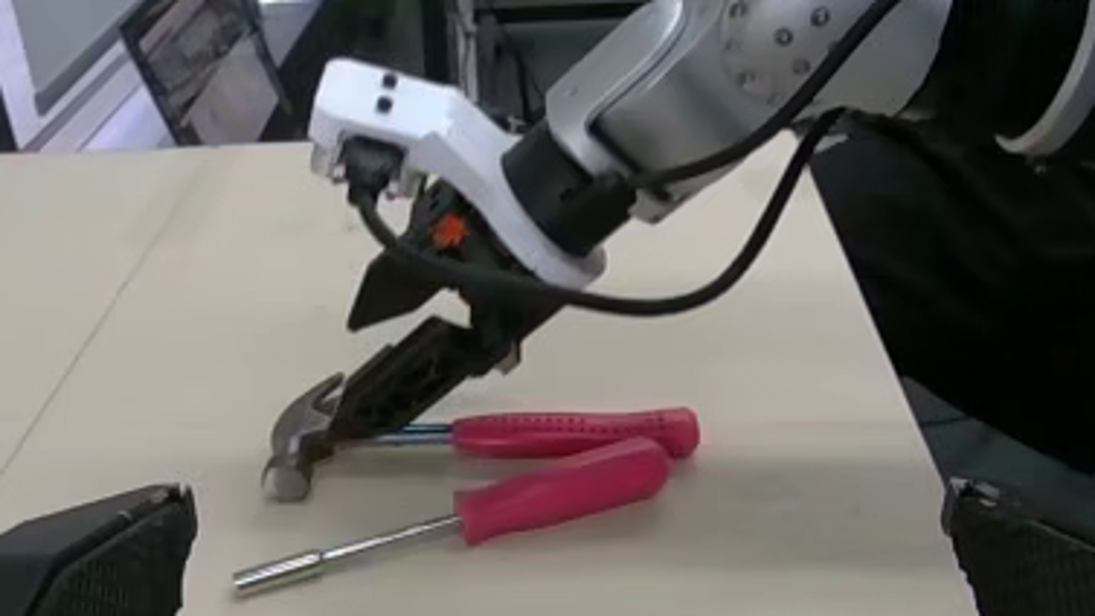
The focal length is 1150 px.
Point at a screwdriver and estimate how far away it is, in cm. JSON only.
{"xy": [625, 472], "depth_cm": 44.8}
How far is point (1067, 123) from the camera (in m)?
0.351
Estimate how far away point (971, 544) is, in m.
0.093
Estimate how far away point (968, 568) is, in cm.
9.5
